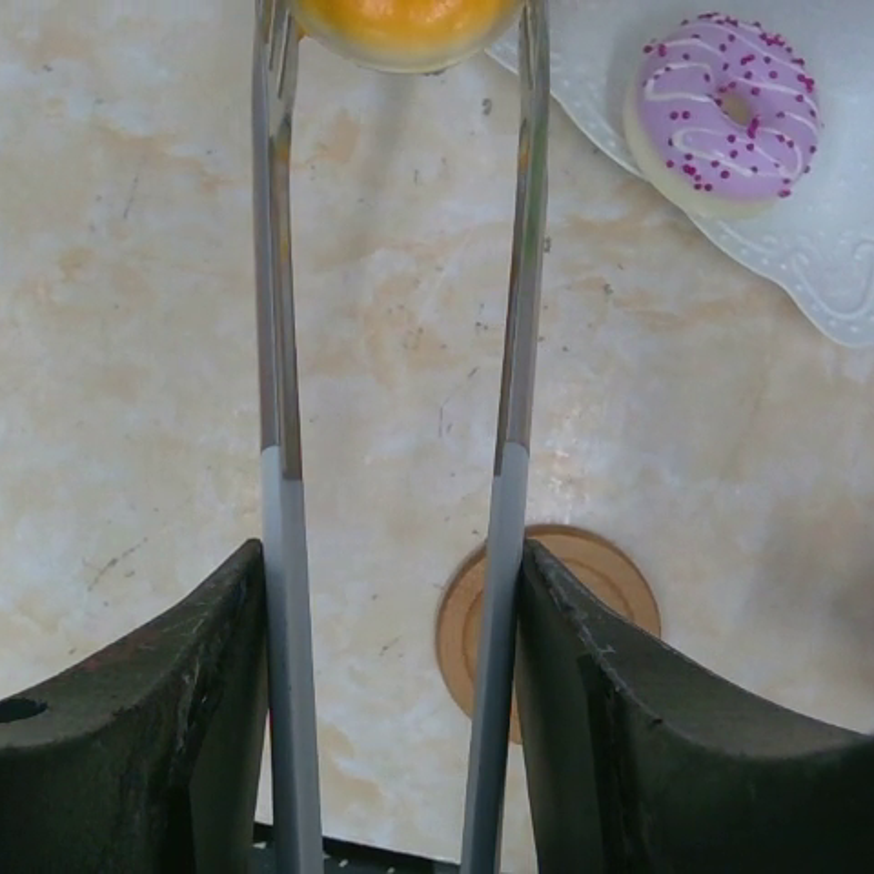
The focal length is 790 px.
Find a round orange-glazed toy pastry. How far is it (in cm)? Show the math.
Pixel: (394, 35)
Endpoints: (315, 36), (497, 36)
Apparent size = 497 − 315 = 182 px
Physical size ≈ 4.3 cm
Depth = focal length × physical size / apparent size = 790 × 4.3 / 182 = 18.7 cm
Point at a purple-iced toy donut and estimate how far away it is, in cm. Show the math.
Pixel: (721, 113)
Endpoints: (628, 95), (816, 137)
Apparent size = √((816 − 628)² + (137 − 95)²) = 193 px
Physical size ≈ 6.4 cm
Depth = focal length × physical size / apparent size = 790 × 6.4 / 193 = 26.2 cm
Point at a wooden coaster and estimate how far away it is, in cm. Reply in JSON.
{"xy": [587, 554], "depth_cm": 31.1}
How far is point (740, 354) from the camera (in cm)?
31.1
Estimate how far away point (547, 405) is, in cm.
31.2
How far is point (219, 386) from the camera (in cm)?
30.8
